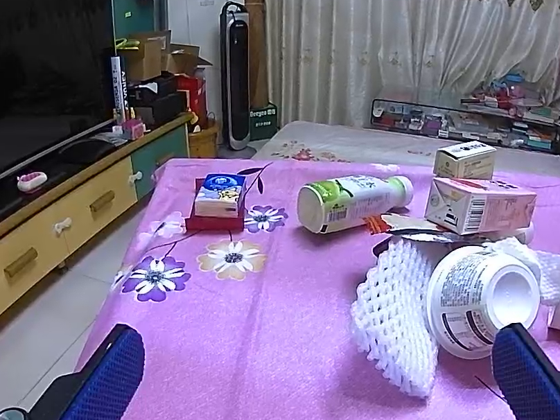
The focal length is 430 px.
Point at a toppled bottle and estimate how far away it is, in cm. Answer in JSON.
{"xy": [350, 200], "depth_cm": 46.2}
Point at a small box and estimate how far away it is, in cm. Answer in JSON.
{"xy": [464, 160], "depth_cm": 39.2}
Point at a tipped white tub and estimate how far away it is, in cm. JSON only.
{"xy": [482, 304], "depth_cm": 27.4}
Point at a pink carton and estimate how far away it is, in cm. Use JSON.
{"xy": [478, 204], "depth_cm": 34.7}
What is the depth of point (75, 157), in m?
1.590
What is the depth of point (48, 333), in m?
1.206
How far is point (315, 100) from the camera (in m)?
2.992
